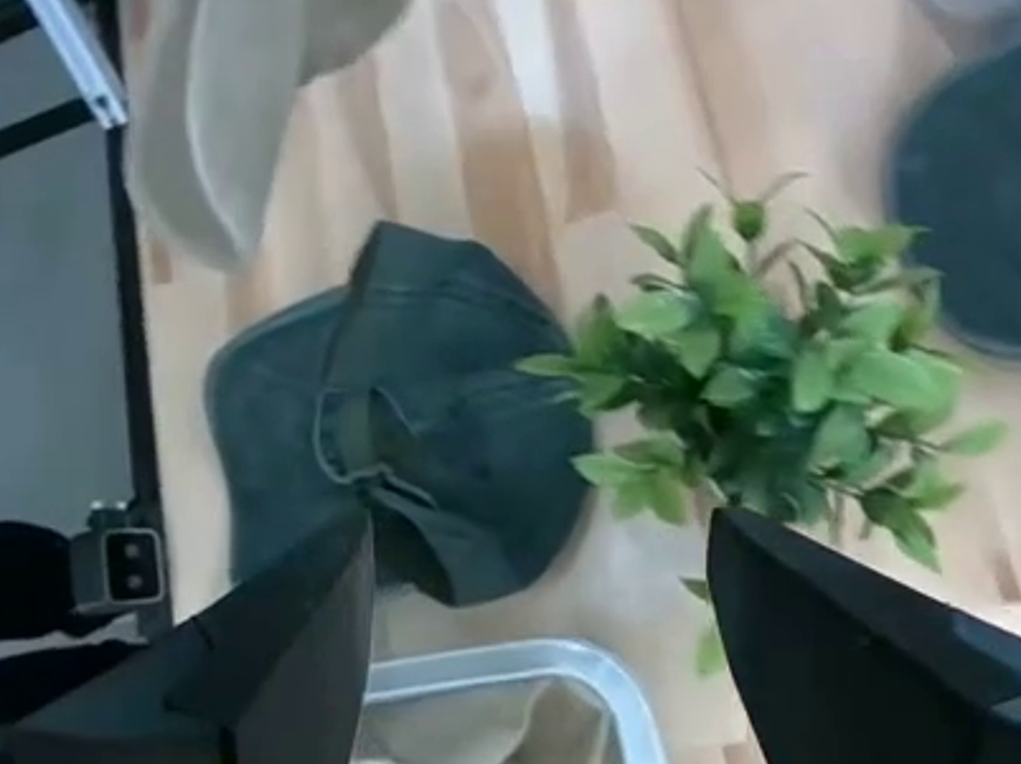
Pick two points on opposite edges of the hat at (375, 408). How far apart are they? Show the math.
Actual size ≈ 22.6 cm
Endpoints: (206, 390), (589, 432)
Apparent size = √((589 - 206)² + (432 - 390)²) = 385 px
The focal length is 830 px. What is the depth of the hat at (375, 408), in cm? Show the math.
Depth = focal length · actual size / apparent size = 830 · 22.6 / 385 = 48.7 cm
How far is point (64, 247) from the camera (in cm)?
157.0
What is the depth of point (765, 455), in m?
0.293
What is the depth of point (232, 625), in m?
0.073
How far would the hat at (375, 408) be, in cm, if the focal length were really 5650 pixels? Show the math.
Depth = focal length · actual size / apparent size = 5650 · 22.6 / 385 = 331.7 cm
